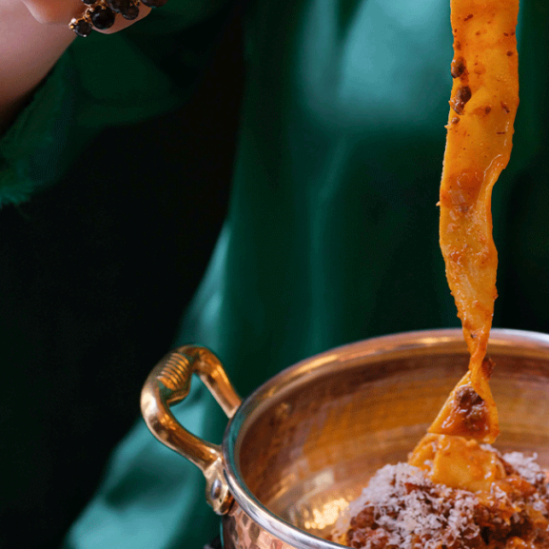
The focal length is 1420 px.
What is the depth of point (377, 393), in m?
0.59
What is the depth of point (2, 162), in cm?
67.7
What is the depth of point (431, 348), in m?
0.59
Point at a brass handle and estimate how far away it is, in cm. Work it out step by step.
Location: (177, 391)
Edge pixels: (175, 349), (218, 513)
Size in the image = sqrt((218 - 175)^2 + (513 - 349)^2) = 170 px
Physical size: about 6.2 cm
Depth = focal length * physical size / size in the image = 1420 * 6.2 / 170 = 51.8 cm
